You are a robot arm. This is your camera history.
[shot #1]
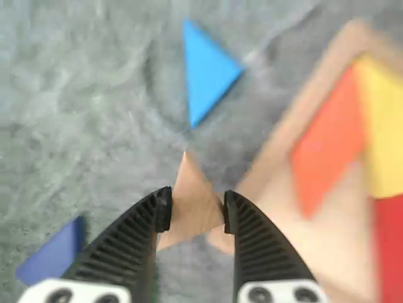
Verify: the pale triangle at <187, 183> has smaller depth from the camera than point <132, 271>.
No.
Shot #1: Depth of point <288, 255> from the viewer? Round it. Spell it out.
Nine centimetres.
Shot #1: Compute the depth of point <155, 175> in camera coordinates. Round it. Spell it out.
Fifteen centimetres.
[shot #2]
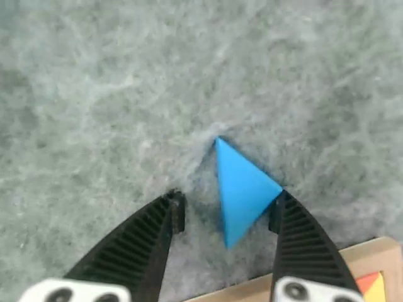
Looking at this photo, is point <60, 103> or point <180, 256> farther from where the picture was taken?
Point <180, 256>.
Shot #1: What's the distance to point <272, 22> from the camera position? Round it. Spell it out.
Thirteen centimetres.
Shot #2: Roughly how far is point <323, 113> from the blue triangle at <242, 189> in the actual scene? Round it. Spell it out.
Four centimetres.
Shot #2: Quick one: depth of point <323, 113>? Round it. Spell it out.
Eleven centimetres.
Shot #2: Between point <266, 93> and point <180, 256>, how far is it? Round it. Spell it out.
Eight centimetres.
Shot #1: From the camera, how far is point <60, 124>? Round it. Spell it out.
Fifteen centimetres.
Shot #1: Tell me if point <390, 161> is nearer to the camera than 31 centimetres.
Yes.
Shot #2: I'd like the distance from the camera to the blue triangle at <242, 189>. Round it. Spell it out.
Eleven centimetres.
